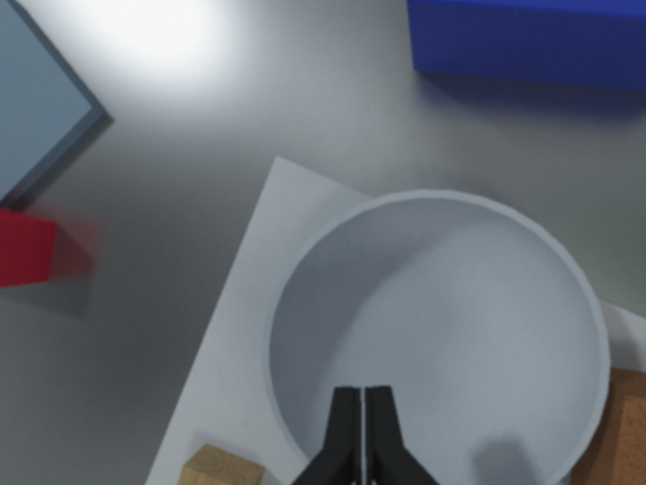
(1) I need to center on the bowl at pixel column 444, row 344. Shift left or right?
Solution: right
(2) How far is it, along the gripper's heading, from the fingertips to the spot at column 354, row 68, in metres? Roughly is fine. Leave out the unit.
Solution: 0.12
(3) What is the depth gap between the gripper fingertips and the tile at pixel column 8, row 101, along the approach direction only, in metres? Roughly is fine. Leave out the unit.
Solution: 0.13
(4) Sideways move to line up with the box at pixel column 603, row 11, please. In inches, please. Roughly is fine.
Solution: 3 to the right
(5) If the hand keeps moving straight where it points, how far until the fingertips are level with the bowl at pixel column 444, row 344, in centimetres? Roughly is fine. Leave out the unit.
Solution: 6
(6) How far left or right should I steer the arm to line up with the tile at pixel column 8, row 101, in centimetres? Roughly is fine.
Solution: 17 to the left
